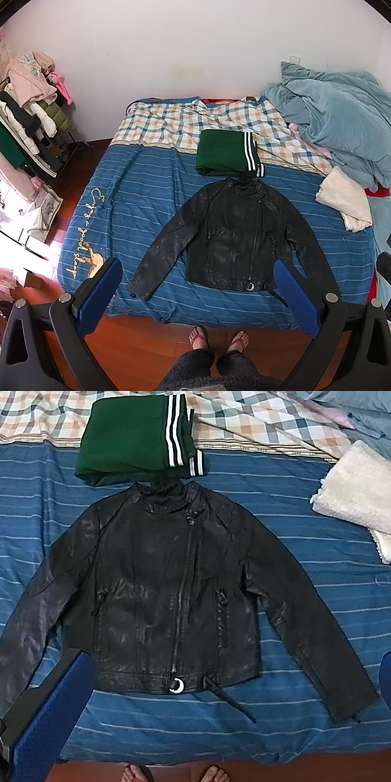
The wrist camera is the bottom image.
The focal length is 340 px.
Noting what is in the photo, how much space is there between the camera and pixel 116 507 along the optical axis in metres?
0.755

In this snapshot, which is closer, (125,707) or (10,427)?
(125,707)

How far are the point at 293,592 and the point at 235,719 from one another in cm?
27.0

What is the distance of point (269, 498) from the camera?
77.1 cm

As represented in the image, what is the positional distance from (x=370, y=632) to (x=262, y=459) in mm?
498

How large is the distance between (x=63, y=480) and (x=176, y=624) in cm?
48.4

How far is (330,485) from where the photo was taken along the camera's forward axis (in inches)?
28.39

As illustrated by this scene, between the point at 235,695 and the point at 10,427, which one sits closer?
the point at 235,695

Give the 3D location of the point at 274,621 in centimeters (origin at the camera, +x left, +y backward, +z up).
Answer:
(-14.9, -64.2, -6.8)

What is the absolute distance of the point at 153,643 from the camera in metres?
0.632

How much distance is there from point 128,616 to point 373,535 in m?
0.569

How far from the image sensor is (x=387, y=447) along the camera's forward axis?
76.6 centimetres

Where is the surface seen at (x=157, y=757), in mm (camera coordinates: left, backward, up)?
(81, -604, -331)

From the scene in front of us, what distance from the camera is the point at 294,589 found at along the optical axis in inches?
26.11

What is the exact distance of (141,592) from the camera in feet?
2.218

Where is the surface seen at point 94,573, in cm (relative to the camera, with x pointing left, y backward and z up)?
(21.0, -69.5, 2.2)

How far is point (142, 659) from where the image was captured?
62.0cm

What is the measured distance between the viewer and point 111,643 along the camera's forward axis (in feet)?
2.088

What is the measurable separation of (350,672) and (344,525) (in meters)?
0.344

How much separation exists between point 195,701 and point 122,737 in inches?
6.06
